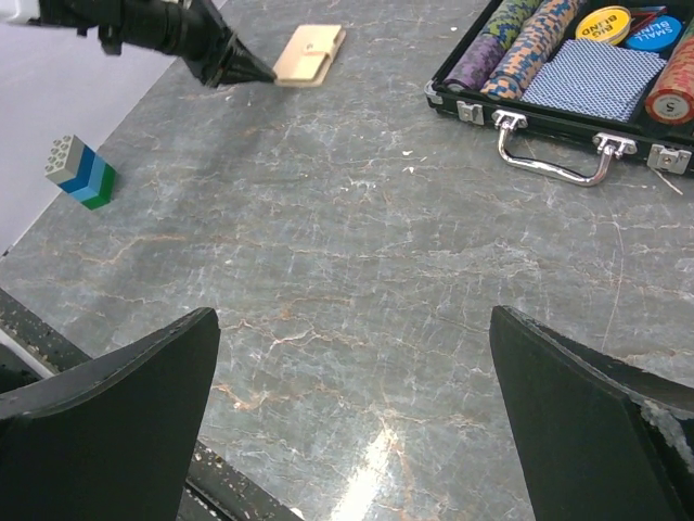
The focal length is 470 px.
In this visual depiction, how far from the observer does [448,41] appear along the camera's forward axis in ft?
1.88

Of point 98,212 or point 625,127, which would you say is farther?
point 98,212

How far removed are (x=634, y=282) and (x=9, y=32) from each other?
2.721 feet

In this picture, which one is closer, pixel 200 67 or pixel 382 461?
pixel 382 461

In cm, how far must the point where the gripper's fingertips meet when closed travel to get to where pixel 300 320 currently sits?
30.1

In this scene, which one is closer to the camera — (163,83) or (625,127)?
(625,127)

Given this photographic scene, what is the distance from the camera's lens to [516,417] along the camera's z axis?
12.5 centimetres

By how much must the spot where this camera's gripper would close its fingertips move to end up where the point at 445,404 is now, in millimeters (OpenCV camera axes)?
(74, 94, 211)

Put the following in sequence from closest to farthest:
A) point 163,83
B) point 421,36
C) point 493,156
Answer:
point 493,156 → point 421,36 → point 163,83

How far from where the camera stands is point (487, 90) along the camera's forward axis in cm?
44.7

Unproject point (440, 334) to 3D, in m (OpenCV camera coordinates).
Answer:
(0.079, 0.062, 0.390)

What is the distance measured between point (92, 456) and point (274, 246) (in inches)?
16.79

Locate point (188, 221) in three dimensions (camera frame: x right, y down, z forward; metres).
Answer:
(-0.192, -0.047, 0.572)

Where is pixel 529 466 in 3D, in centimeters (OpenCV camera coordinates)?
(4.6, 5.2, 11.6)

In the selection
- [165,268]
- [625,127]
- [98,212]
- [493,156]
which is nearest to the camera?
[625,127]

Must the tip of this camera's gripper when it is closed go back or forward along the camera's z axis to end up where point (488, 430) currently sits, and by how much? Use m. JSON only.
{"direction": "forward", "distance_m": 0.191}

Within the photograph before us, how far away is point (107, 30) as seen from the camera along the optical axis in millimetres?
475

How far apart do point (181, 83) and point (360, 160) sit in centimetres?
39.1

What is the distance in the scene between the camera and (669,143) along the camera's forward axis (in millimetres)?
362

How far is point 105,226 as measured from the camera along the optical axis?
62.4cm

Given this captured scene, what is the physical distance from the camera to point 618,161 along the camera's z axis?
0.41m

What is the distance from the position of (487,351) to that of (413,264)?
0.347 feet

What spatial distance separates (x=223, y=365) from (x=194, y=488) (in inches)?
4.25

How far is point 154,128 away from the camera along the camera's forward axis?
2.302ft

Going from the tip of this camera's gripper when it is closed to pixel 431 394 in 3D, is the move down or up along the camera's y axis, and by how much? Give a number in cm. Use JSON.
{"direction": "down", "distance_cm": 8.8}

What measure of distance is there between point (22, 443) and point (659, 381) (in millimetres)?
105

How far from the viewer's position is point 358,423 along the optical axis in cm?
37.6
